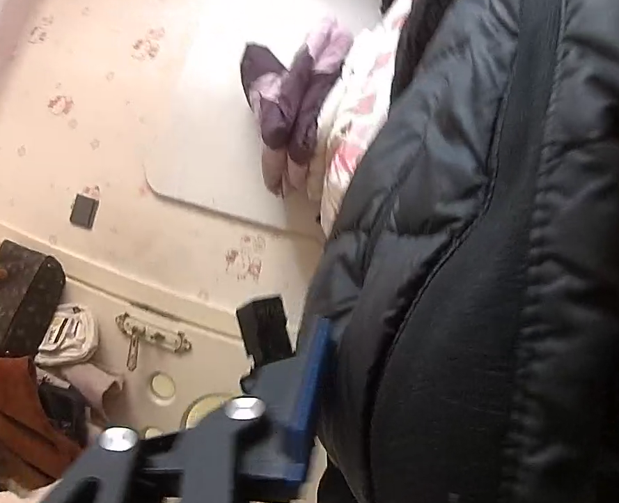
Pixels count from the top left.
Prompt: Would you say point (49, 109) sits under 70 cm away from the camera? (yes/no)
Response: no

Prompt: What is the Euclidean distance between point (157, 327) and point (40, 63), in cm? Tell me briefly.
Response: The estimated distance from point (40, 63) to point (157, 327) is 106.9 cm.

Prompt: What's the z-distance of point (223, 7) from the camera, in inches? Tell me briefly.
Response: Point (223, 7) is at a depth of 49.8 in.

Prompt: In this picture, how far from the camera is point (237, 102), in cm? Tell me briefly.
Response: The camera sees point (237, 102) at a depth of 124.4 cm.

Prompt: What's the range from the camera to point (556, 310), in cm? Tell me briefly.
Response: The distance from the camera to point (556, 310) is 6.4 cm.

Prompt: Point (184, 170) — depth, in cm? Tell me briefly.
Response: The camera sees point (184, 170) at a depth of 123.9 cm.

